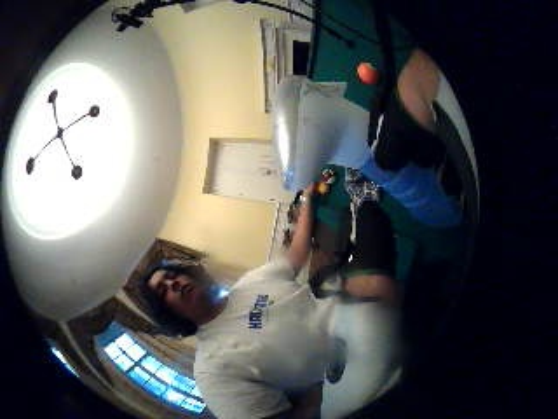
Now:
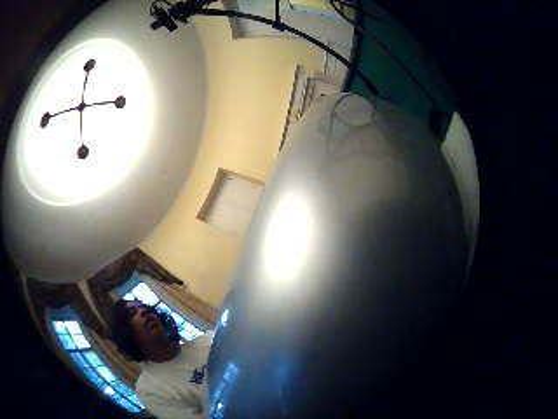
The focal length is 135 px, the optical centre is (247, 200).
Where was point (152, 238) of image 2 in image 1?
[167, 225]
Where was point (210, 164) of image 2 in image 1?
[200, 138]
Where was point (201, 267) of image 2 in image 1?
[221, 236]
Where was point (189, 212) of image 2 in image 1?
[193, 189]
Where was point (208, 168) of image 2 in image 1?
[199, 142]
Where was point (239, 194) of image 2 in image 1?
[236, 158]
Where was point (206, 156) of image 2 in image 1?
[193, 130]
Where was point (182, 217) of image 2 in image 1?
[188, 196]
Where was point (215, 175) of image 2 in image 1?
[208, 146]
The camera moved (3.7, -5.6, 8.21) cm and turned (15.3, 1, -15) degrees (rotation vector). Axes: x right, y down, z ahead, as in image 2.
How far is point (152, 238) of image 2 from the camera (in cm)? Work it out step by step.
Match in image 1: (167, 225)
Lens distortion: too large to triangulate
Depth ≈ 281.6 cm
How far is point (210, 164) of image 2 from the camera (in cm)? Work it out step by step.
Match in image 1: (200, 138)
Lens distortion: too large to triangulate
Depth ≈ 355.3 cm
